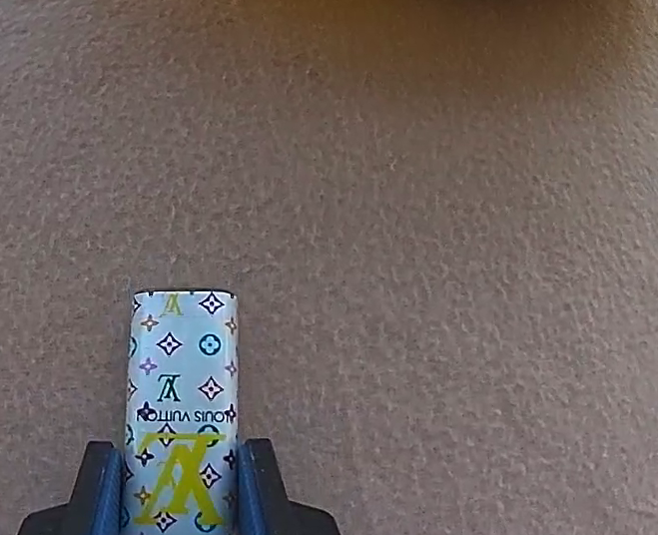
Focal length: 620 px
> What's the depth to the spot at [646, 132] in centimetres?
About 18.3 cm.
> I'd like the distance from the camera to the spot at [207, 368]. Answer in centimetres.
About 11.7 cm.
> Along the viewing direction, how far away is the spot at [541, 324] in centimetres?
About 15.0 cm.
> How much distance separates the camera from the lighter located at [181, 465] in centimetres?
About 10.6 cm.
